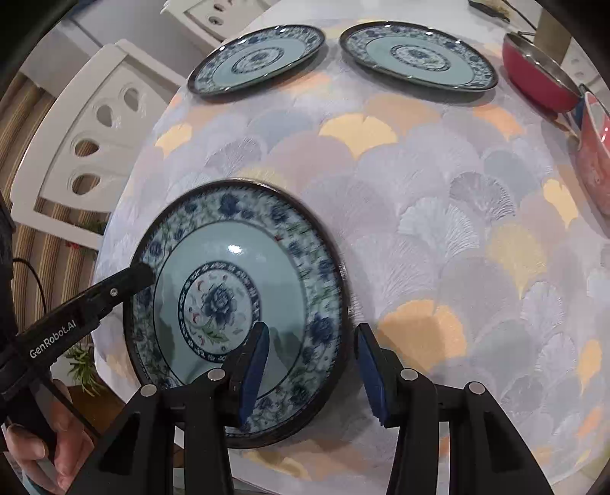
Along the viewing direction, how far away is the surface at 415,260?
approximately 12.4 cm
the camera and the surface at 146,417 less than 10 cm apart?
yes
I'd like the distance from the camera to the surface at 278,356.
approximately 12.1 cm
